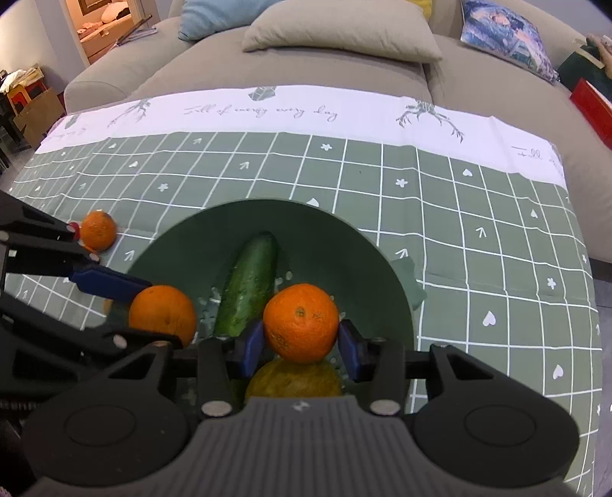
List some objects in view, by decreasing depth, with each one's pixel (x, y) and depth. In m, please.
- beige sofa: [467, 79], 0.455 m
- beige pillow: [399, 30], 0.430 m
- green checkered tablecloth: [499, 255], 0.249 m
- dark green bowl: [196, 256], 0.208 m
- green cucumber: [249, 286], 0.190 m
- yellow fruit: [279, 377], 0.158 m

